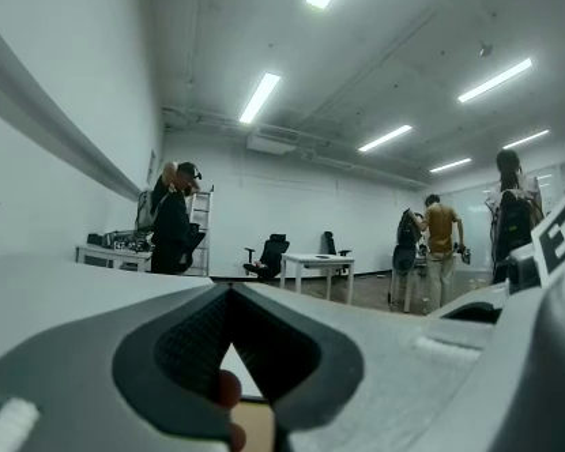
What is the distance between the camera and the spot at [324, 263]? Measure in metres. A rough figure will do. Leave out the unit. 2.5
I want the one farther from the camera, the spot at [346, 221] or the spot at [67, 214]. spot at [346, 221]
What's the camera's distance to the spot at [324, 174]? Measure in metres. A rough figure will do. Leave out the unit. 5.0
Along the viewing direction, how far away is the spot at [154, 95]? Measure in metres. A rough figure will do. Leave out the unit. 2.1
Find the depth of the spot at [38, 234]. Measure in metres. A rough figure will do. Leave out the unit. 0.6
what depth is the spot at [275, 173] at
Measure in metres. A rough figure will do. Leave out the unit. 4.4
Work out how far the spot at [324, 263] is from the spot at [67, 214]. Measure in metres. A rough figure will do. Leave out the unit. 2.5
